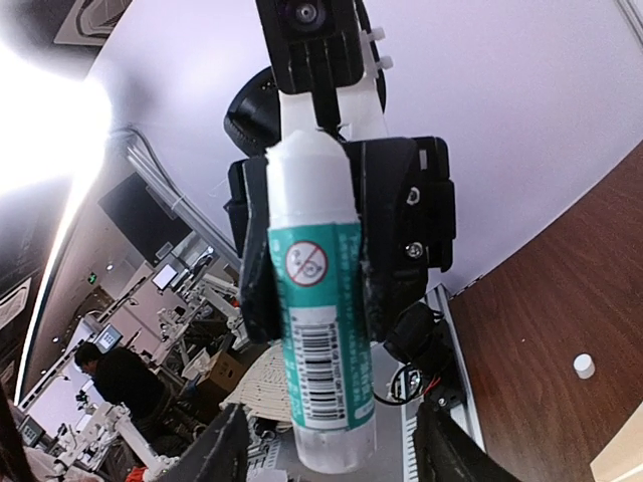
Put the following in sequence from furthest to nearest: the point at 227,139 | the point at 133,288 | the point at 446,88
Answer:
the point at 133,288, the point at 227,139, the point at 446,88

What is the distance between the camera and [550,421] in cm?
30.8

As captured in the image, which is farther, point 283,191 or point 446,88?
point 446,88

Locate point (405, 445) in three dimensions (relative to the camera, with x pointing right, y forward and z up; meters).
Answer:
(0.122, 0.448, -0.318)

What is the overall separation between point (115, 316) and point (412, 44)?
12.248 feet

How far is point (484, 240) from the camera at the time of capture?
64.8 centimetres

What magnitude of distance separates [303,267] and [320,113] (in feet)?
0.29

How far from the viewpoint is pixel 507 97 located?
536mm

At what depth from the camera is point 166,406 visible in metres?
2.27

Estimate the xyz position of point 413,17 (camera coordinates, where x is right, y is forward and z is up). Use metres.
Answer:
(0.154, 0.501, 0.390)

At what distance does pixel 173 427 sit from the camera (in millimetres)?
2342

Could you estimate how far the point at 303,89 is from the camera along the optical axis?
0.414ft

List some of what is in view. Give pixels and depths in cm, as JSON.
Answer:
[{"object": "white-and-teal glue stick tube", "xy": [319, 302], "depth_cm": 7.4}]

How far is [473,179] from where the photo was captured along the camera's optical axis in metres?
0.60

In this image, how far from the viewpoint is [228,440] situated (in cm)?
7.4

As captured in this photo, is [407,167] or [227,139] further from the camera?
[227,139]

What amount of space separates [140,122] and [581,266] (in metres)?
0.88

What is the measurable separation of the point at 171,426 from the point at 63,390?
53.44 inches
